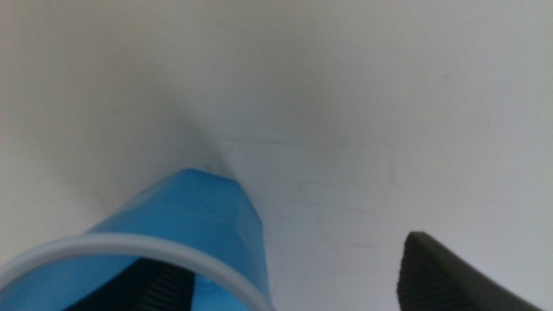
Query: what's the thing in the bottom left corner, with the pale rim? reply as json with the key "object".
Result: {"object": "blue cup"}
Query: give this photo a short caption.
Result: a gripper closes in on something blue over a pale surface.
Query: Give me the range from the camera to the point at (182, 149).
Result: Maybe 5.4 in.
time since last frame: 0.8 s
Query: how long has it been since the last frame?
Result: it's been 0.8 s since the last frame.
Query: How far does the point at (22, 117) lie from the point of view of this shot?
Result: I'd say 5.3 in.
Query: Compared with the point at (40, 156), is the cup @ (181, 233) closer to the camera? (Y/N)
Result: Y
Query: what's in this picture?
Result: a close, blurry view of a blue cup-like object with a pale rim on a plain light surface, with dark gripper fingers at the bottom edge.
